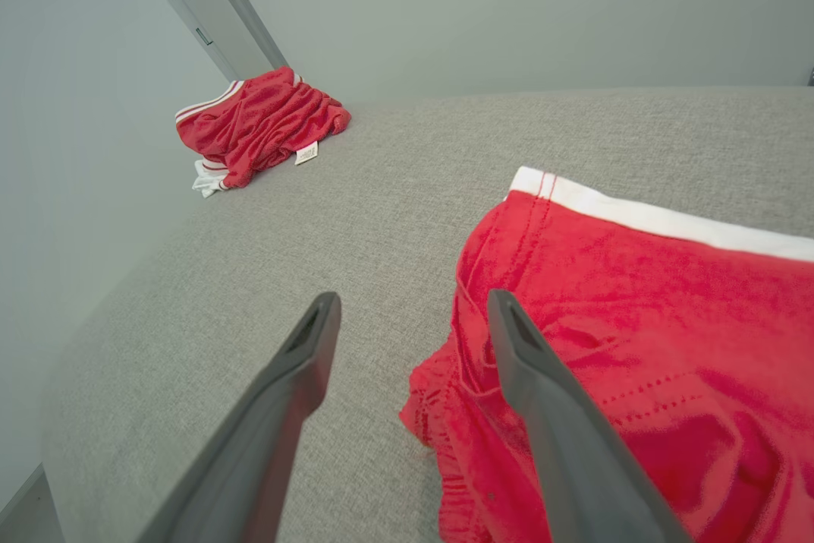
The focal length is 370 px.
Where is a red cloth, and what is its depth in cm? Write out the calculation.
Location: (270, 115)
Edges: (202, 154), (316, 89)
Apparent span = √((316 - 202)² + (154 - 89)²) = 131 px
Physical span ≈ 15.2 cm
Distance = focal length · physical span / apparent span = 370 · 15.2 / 131 = 42.9 cm
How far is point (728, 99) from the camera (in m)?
0.232
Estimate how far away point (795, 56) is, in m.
0.392
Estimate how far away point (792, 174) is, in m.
0.174
